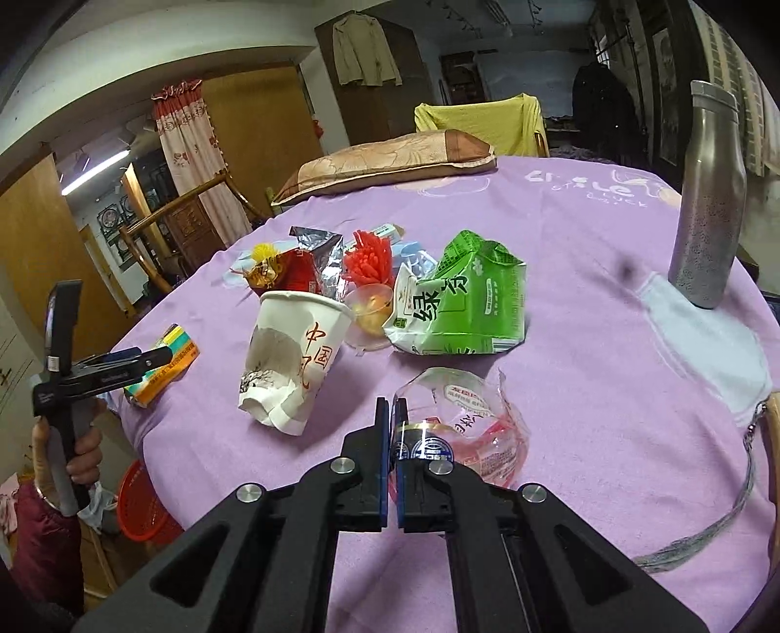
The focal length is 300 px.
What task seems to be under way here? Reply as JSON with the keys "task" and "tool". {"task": "picking up litter from a table", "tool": "hand-held gripper"}
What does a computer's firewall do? Filters network traffic
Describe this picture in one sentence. A black gripper reaches over a table with a purple cloth, where wrappers, a paper cup and other odds and ends are gathered, while a hand holds another gripper at the left.
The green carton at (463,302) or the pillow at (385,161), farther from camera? pillow
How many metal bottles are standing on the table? There is one metal bottle on the table.
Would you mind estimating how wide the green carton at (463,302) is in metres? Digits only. 0.096
